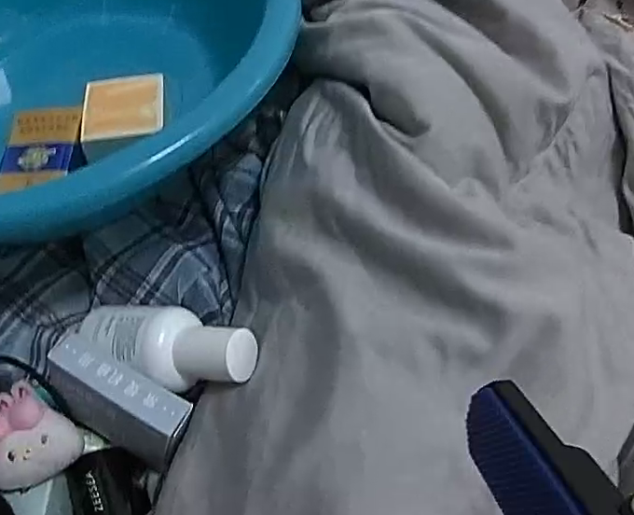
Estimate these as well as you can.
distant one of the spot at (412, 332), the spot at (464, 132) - the spot at (464, 132)
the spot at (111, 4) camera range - 433 millimeters
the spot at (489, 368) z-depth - 205 millimeters
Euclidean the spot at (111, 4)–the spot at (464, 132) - 340 millimeters
